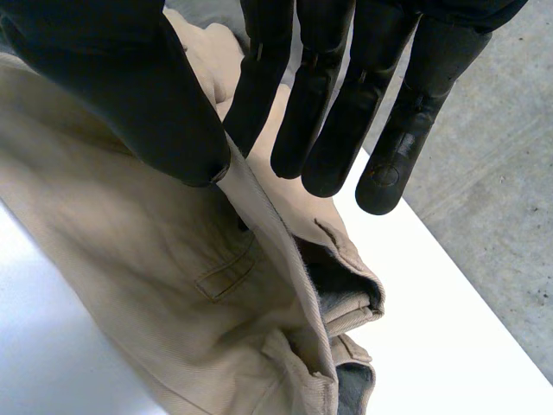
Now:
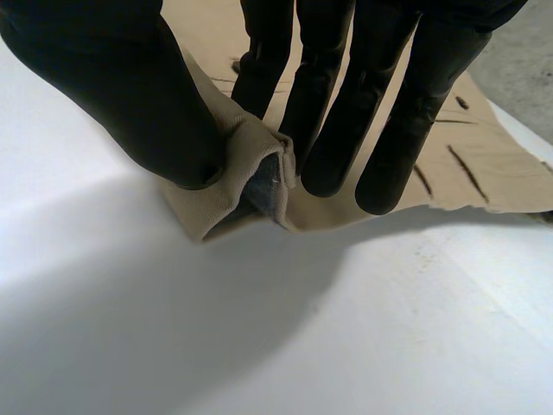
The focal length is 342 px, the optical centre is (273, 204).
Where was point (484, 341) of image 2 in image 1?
out of view
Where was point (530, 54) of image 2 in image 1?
[528, 269]
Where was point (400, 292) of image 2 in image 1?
out of view
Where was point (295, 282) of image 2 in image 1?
out of view
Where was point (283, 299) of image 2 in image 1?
out of view
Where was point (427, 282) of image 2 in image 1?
out of view
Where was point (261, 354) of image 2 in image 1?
out of view
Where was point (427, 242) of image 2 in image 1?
out of view
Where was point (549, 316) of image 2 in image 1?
out of view
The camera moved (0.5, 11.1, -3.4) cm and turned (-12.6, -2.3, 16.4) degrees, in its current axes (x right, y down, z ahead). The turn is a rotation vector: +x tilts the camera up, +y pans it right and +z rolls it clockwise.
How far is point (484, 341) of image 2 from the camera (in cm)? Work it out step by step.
In image 1: out of view, so can't triangulate
Estimated depth ≈ 15.4 cm
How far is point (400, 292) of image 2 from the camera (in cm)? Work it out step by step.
In image 1: out of view, so can't triangulate
Estimated depth ≈ 15.2 cm
